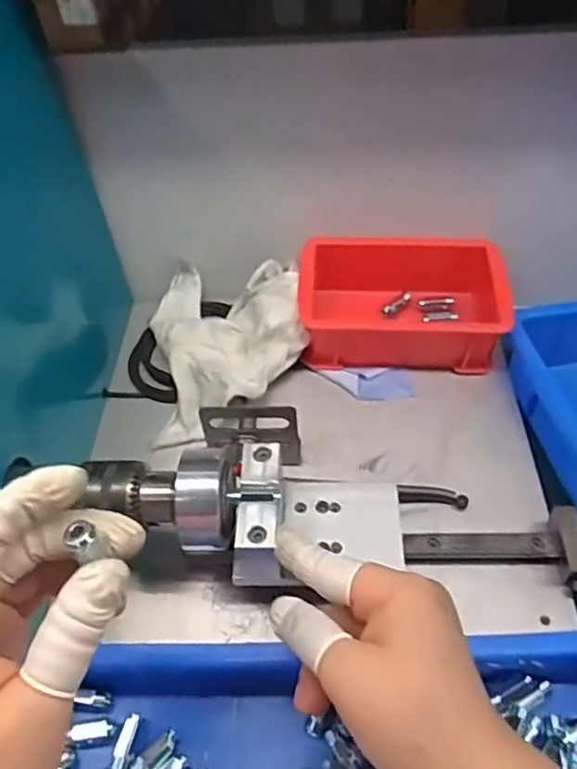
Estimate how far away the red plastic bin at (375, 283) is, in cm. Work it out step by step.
Endpoints: (298, 304), (514, 311)
Physical size ~ 16.9 cm
Size in the image = sqrt((514 - 298)**2 + (311 - 304)**2) = 216 px
Focal length ~ 610 px
Distance = focal length * physical size / size in the image = 610 * 16.9 / 216 = 47.7 cm
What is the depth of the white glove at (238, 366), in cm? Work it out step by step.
Endpoints: (188, 265), (188, 443)
Physical size ~ 13.6 cm
Size in the image = 443 - 265 = 178 px
Distance = focal length * physical size / size in the image = 610 * 13.6 / 178 = 46.6 cm
